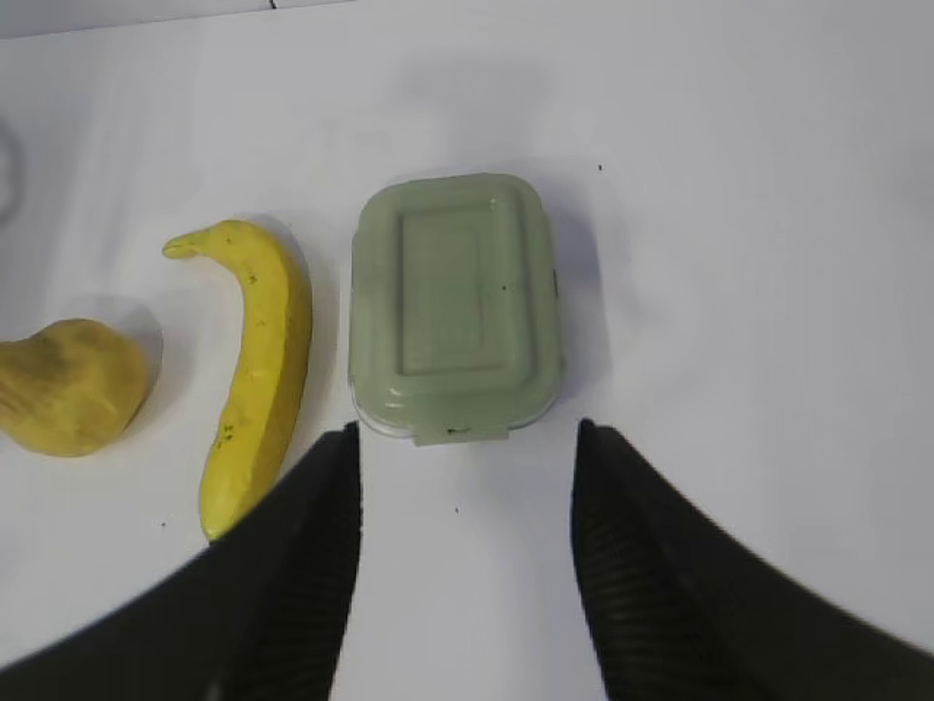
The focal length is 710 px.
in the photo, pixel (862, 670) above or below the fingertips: below
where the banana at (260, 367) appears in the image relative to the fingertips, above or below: above
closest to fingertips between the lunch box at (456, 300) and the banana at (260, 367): lunch box
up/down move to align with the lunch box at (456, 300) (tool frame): 64 mm down
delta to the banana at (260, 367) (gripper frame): 103 mm left, 105 mm down, 239 mm forward
